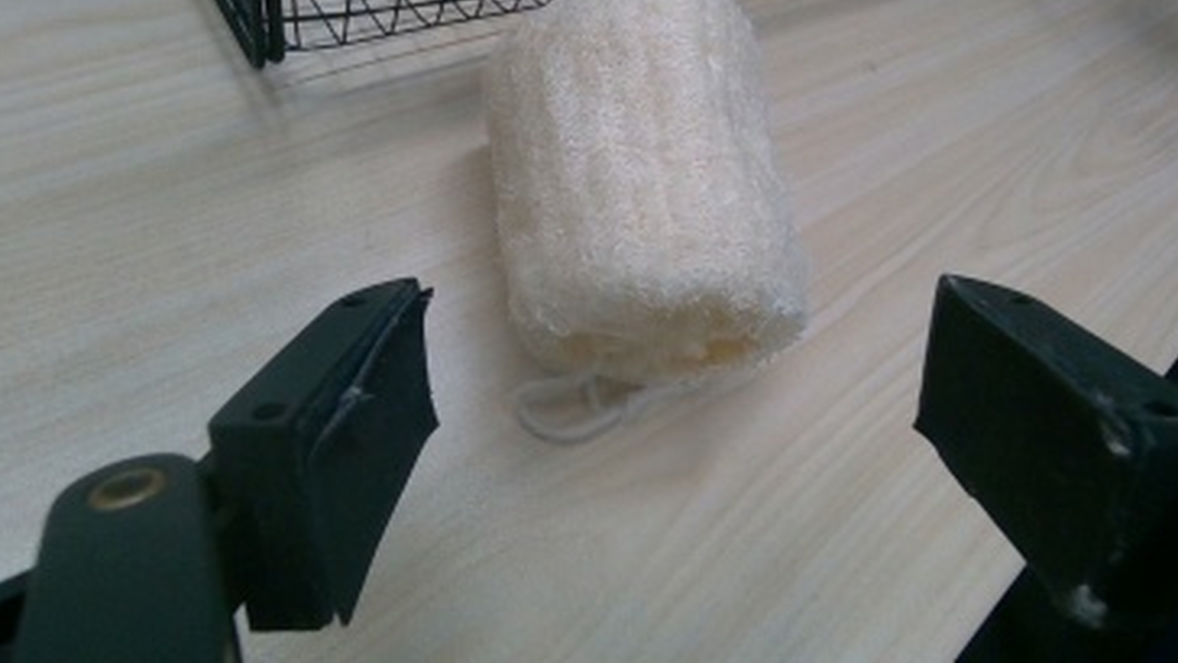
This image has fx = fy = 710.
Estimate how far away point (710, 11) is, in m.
0.149
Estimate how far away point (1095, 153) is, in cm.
30.0
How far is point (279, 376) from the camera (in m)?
0.072
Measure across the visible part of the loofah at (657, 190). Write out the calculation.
True span ≈ 5.9 cm
Endpoints: (496, 227), (774, 164)
Span in the image = √((774 - 496)² + (227 - 164)²) = 285 px
